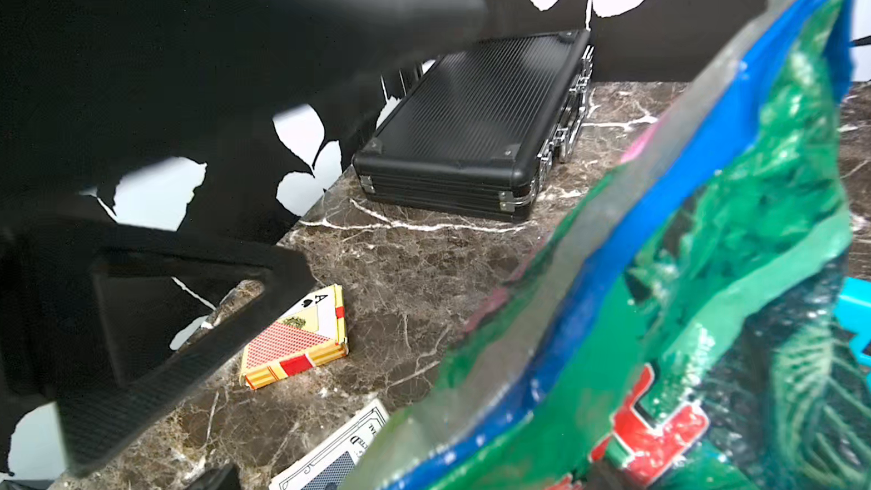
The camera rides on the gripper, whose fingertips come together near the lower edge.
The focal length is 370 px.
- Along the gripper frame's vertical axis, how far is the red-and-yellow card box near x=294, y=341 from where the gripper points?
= down: 11.6 cm
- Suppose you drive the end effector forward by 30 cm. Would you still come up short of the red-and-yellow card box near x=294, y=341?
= no
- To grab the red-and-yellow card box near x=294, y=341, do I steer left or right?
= left
